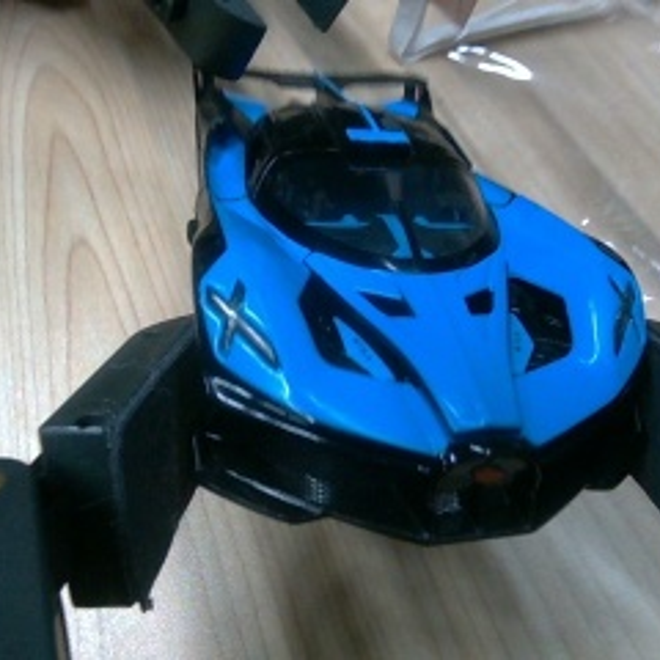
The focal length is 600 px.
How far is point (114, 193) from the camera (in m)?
0.18
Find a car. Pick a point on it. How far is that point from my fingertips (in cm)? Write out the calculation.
Where the fingertips would meet: at (401, 364), depth ≈ 11.2 cm
Car: at (422, 323), depth ≈ 8.1 cm
Forward = object depth - fingertip depth = 8.1 - 11.2 = -3.1 cm
Right of the fingertips ≈ 0.0 cm
Down from the fingertips ≈ -0.7 cm
Distance = √(forward² + right² + down²) = √((-3.1)² + 0.0² + (-0.7)²) = 3.2 cm
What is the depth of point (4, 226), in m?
0.17
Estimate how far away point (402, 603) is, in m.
0.12
